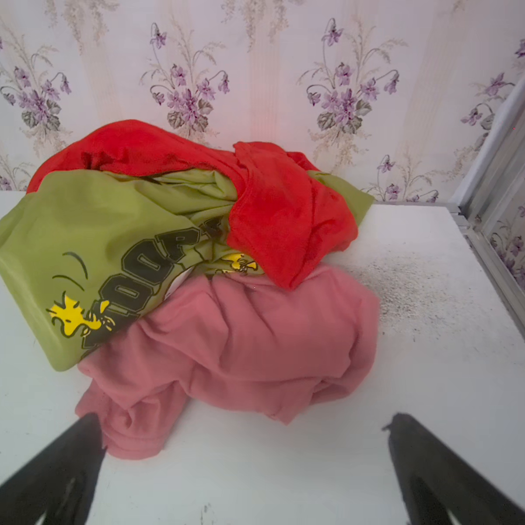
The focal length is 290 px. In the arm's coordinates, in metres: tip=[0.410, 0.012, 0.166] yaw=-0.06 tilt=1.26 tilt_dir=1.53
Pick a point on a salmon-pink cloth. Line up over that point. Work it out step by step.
Salmon-pink cloth: pixel (247, 345)
Spot straight below the gripper: (251, 509)
Gap right in the image ≈ 0.000 m
Gap up in the image ≈ 0.101 m
Image right, in the arm's axes = (cos(yaw), sin(yaw)) = (cos(-0.06), sin(-0.06)) = (0.998, -0.060)
Image up, in the arm's axes = (-sin(yaw), cos(yaw)) = (0.060, 0.998)
Move = gap right * image right + gap up * image up = 0.000 * (0.998, -0.060) + 0.101 * (0.060, 0.998) = (0.006, 0.101) m
Goal = tip + move = (0.410, 0.012) + (0.006, 0.101) = (0.416, 0.113) m
Length of the move = sqrt(0.006^2 + 0.101^2) = 0.101 m
Already lined up (within 0.02 m)? 0.101 >= 0.02, so no
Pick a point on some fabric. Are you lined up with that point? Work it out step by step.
Fabric: pixel (96, 241)
Spot straight below the gripper: (251, 509)
Gap right in the image ≈ -0.108 m
Gap up in the image ≈ 0.132 m
Image right, in the arm's axes = (cos(yaw), sin(yaw)) = (cos(-0.06), sin(-0.06)) = (0.998, -0.060)
Image up, in the arm's axes = (-sin(yaw), cos(yaw)) = (0.060, 0.998)
Move = gap right * image right + gap up * image up = -0.108 * (0.998, -0.060) + 0.132 * (0.060, 0.998) = (-0.100, 0.138) m
Goal = tip + move = (0.410, 0.012) + (-0.100, 0.138) = (0.310, 0.150) m
Length of the move = sqrt((-0.100)^2 + 0.138^2) = 0.170 m
Lined up (within 0.02 m)? 0.170 >= 0.02, so no
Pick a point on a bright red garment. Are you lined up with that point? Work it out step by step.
Bright red garment: pixel (291, 219)
Spot straight below the gripper: (251, 509)
Gap right in the image ≈ 0.048 m
Gap up in the image ≈ 0.205 m
Image right, in the arm's axes = (cos(yaw), sin(yaw)) = (cos(-0.06), sin(-0.06)) = (0.998, -0.060)
Image up, in the arm's axes = (-sin(yaw), cos(yaw)) = (0.060, 0.998)
Move = gap right * image right + gap up * image up = 0.048 * (0.998, -0.060) + 0.205 * (0.060, 0.998) = (0.060, 0.202) m
Goal = tip + move = (0.410, 0.012) + (0.060, 0.202) = (0.470, 0.214) m
Length of the move = sqrt(0.060^2 + 0.202^2) = 0.211 m
Lined up (within 0.02 m)? 0.211 >= 0.02, so no
